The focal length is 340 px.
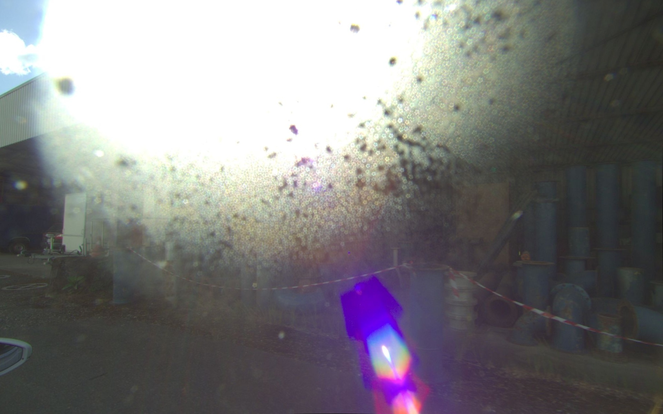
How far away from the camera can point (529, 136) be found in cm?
1226

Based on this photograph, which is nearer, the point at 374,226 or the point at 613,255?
the point at 613,255

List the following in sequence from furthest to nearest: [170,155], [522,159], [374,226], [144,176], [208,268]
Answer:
1. [374,226]
2. [170,155]
3. [522,159]
4. [144,176]
5. [208,268]

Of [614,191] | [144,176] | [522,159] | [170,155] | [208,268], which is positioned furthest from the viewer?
[170,155]

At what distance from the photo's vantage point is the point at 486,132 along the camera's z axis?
11668 mm

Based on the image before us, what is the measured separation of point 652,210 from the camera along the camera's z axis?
5631mm

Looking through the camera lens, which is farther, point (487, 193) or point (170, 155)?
point (170, 155)

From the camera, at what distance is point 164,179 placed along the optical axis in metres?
10.2

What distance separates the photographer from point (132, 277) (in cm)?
629

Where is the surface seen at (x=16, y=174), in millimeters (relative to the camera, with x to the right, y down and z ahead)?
(-21846, -2576, 23468)

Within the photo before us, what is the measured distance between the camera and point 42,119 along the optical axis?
990 cm

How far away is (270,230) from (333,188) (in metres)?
15.8

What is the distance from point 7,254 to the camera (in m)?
15.3

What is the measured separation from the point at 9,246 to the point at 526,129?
2362 centimetres

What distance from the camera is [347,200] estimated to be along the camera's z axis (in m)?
20.9

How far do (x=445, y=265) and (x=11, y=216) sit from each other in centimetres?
1926

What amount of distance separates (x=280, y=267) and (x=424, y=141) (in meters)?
9.53

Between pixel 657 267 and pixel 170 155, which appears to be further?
pixel 170 155

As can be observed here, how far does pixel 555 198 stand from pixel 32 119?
14.0 m

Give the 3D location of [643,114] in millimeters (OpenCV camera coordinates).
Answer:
(9212, -2811, 10009)

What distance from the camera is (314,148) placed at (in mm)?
14659

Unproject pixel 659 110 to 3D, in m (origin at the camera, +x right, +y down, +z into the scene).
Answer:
(9.14, -2.77, 9.46)

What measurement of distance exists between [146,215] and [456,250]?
1002 cm
